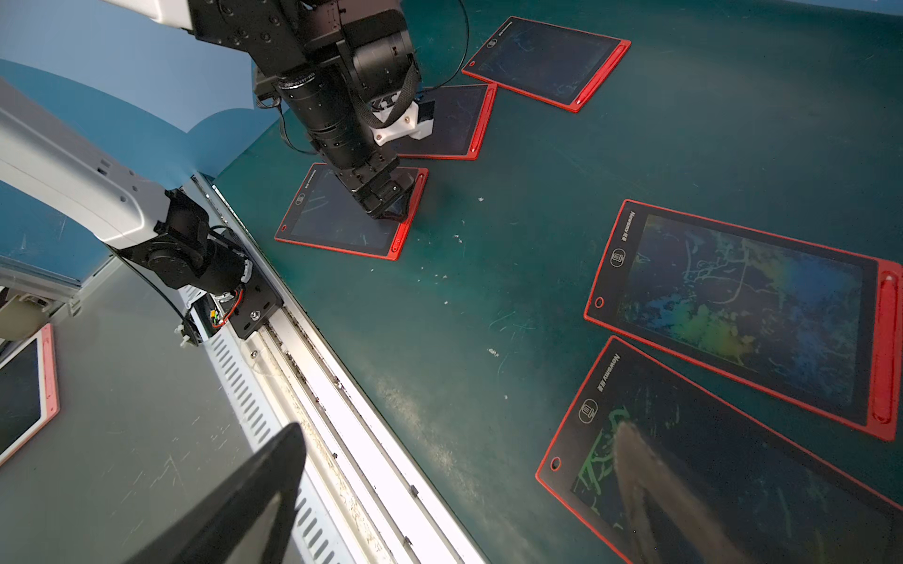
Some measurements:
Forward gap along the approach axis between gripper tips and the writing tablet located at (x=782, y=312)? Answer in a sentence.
The approach depth from the fingertips to the writing tablet located at (x=782, y=312) is about 7.0 inches.
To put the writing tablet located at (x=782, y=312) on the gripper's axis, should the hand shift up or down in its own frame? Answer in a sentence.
For pointing at the writing tablet located at (x=782, y=312), the required vertical shift in the gripper's frame is down.
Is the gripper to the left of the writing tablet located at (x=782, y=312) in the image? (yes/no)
Yes
